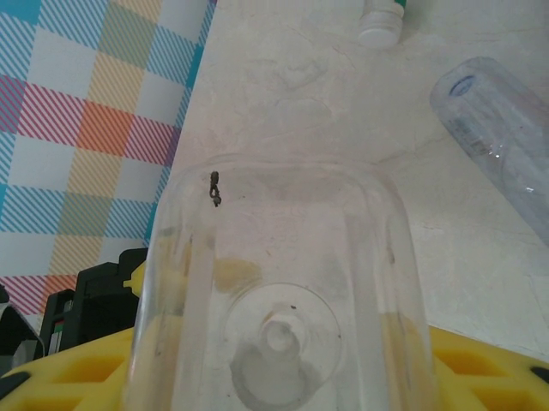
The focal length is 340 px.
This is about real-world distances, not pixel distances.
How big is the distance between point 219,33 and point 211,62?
0.166 feet

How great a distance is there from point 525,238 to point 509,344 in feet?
0.262

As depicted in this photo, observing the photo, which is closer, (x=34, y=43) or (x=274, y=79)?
(x=274, y=79)

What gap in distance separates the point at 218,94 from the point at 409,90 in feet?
1.140

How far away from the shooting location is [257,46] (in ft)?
1.686

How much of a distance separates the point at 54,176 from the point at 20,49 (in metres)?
0.208

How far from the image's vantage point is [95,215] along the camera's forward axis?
0.670 meters

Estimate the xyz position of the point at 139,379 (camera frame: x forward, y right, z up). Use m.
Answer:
(0.065, -0.026, -0.034)

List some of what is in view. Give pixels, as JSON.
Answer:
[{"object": "clear bottle", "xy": [283, 283]}]

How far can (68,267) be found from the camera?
66.9 cm

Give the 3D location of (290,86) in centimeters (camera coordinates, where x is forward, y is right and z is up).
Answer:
(45.2, 2.7, 16.1)

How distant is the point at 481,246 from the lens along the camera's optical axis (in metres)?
0.268

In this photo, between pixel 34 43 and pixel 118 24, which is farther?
pixel 118 24

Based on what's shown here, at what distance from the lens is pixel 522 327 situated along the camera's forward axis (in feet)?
0.798

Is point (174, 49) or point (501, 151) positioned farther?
point (174, 49)

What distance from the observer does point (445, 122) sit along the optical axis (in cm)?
27.7

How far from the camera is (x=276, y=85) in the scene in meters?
0.472

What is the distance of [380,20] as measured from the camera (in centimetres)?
31.1
